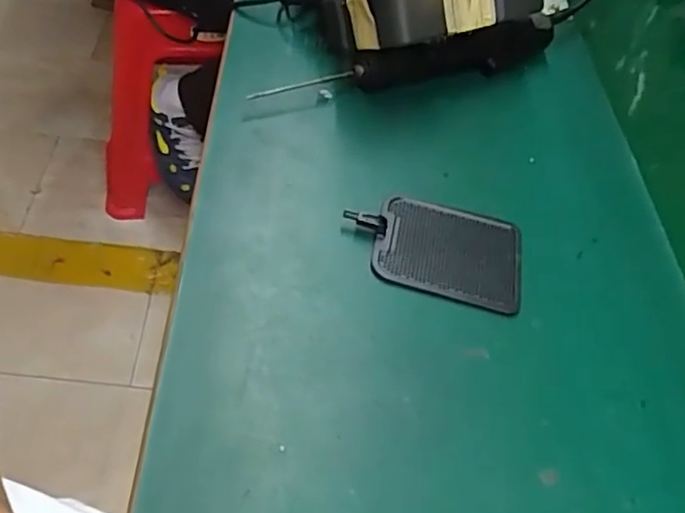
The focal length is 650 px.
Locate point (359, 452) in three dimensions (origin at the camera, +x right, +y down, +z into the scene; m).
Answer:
(0.008, 0.105, 0.363)

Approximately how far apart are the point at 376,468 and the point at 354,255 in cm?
14.1

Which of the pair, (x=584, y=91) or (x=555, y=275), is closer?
(x=555, y=275)

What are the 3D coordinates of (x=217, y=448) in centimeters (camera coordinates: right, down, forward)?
(-6.7, 10.1, 34.6)

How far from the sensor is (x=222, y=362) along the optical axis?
37.3cm

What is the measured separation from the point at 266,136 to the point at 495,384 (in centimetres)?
24.2

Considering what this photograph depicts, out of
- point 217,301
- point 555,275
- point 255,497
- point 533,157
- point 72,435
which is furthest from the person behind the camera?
point 72,435

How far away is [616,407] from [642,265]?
123 mm

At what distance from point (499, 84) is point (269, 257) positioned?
0.949ft

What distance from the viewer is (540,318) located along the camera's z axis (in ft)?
1.440

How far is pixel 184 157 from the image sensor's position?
3.874 ft

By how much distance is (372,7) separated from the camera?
0.493 metres

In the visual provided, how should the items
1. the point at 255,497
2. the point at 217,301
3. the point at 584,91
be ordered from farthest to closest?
the point at 584,91
the point at 217,301
the point at 255,497

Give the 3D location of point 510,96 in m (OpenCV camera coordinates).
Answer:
(0.148, -0.143, 0.584)

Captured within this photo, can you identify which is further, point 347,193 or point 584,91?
point 584,91

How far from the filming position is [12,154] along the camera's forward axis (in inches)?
56.33

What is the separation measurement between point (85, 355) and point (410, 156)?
86.5cm

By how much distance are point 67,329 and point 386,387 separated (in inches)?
37.96

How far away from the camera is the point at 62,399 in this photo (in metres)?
1.129

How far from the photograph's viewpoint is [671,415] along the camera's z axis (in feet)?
1.362

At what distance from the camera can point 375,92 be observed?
0.553 metres

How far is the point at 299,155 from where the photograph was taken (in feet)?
1.599
